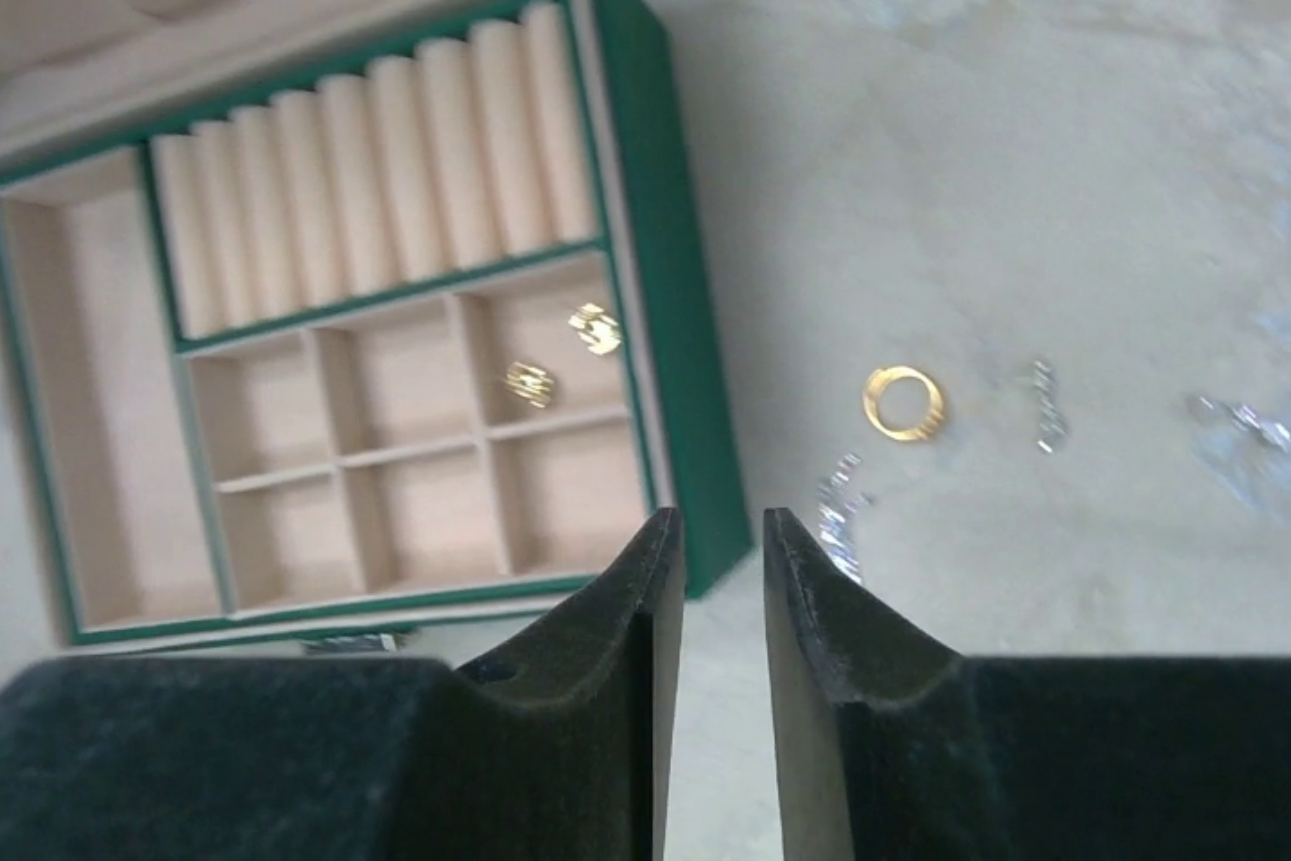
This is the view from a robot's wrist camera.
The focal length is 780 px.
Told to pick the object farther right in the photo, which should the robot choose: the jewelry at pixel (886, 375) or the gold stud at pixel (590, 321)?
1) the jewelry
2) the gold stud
1) the jewelry
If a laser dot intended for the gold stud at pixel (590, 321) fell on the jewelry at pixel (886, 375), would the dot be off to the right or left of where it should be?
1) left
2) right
2) right
